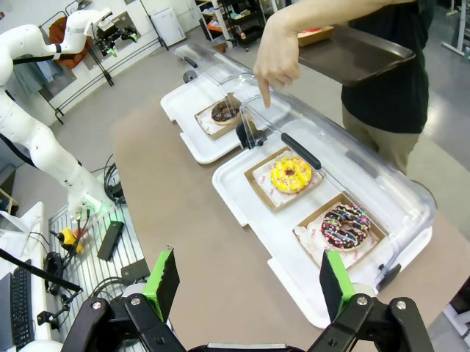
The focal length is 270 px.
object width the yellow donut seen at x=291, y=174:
9.3 cm
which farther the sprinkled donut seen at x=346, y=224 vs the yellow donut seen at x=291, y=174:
the yellow donut
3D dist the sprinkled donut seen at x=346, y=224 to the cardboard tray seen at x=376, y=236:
6.3 cm
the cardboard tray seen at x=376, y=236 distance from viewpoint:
44.3 cm
